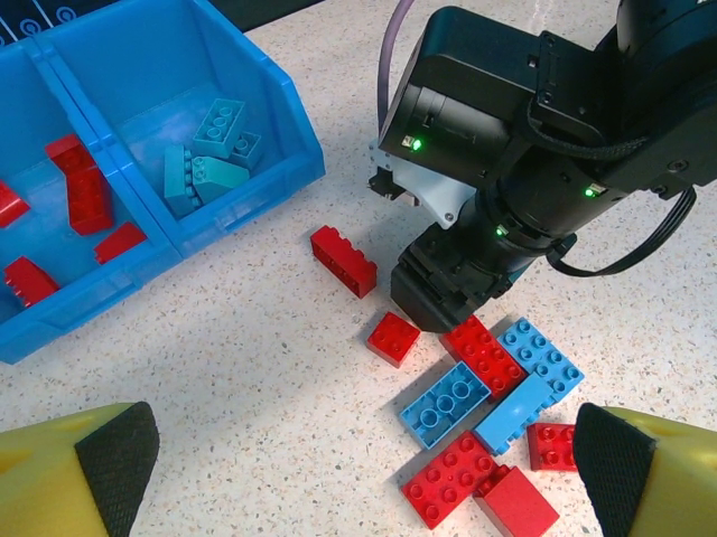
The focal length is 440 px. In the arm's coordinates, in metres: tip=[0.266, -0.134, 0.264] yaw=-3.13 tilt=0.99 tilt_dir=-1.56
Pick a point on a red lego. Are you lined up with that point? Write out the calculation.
Red lego: at (449, 480)
Going straight down, the gripper lands at: (367, 490)
Error right in the picture ≈ 0.056 m
Error up in the picture ≈ 0.004 m
Picture right, in the arm's axes = (cos(yaw), sin(yaw)) = (cos(-3.13), sin(-3.13)) = (-1.000, -0.012)
Picture up, in the arm's axes = (-sin(yaw), cos(yaw)) = (0.012, -1.000)
Move = error right * picture right + error up * picture up = 0.056 * (-1.000, -0.012) + 0.004 * (0.012, -1.000) = (-0.056, -0.005) m
Target = tip + move = (0.266, -0.134) + (-0.056, -0.005) = (0.210, -0.139) m
Distance to move = sqrt((-0.056)^2 + (-0.005)^2) = 0.056 m
Lined up (within 0.02 m)? 0.056 >= 0.02, so no
